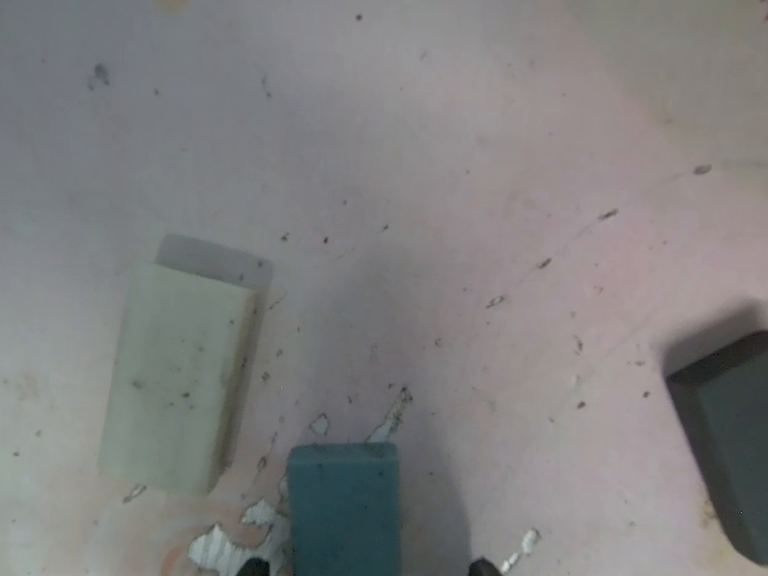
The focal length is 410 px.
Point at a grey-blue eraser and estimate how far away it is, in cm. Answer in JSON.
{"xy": [344, 480], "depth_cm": 9.0}
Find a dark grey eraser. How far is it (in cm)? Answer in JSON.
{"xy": [749, 408], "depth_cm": 9.0}
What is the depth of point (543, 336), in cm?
9.6
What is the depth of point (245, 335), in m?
0.091
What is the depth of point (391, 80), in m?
0.090
